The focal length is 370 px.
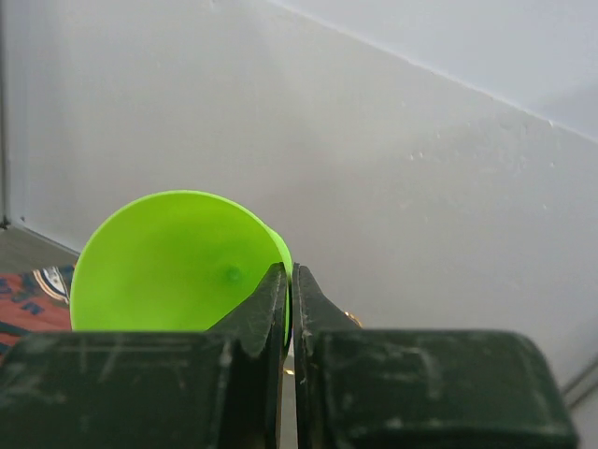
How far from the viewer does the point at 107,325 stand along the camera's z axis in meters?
0.15

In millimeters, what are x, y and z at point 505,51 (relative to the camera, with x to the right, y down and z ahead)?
(290, -241, 496)

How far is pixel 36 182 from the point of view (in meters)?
0.76

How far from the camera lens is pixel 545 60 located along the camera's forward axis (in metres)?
0.49

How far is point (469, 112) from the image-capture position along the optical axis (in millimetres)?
534

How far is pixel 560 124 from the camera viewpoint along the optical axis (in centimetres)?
51.2

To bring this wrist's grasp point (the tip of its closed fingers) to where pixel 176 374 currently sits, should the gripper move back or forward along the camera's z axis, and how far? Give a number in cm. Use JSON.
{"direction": "back", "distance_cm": 11.7}

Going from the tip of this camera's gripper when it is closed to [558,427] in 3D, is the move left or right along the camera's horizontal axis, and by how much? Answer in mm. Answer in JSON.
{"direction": "right", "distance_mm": 23}

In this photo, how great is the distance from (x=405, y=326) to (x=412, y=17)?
521mm

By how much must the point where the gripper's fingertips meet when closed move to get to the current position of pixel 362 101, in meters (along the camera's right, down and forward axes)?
(0.107, -0.213, 0.412)

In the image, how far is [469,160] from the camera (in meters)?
0.56

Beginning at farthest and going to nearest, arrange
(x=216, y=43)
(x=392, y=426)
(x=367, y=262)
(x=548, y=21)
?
(x=367, y=262), (x=216, y=43), (x=548, y=21), (x=392, y=426)

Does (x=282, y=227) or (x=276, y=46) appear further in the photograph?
(x=282, y=227)

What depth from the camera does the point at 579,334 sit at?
625mm

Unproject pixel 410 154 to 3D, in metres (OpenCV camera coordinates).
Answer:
(0.184, -0.116, 0.576)

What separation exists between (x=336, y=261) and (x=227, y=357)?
0.64 metres

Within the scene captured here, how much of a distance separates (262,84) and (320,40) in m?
0.11

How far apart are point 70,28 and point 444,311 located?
0.82 meters

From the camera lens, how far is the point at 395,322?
2.295ft

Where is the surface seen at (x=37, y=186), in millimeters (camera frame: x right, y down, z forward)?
(-542, -89, 768)

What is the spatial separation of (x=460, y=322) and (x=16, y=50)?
94.3 centimetres

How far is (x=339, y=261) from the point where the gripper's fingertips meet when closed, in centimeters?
53.6

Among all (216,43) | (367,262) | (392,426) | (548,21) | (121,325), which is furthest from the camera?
(367,262)

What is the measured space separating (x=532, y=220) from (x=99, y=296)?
62.1 centimetres

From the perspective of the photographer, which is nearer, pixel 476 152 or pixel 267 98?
pixel 476 152

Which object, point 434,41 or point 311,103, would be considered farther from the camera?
point 311,103

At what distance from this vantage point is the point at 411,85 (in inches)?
21.20
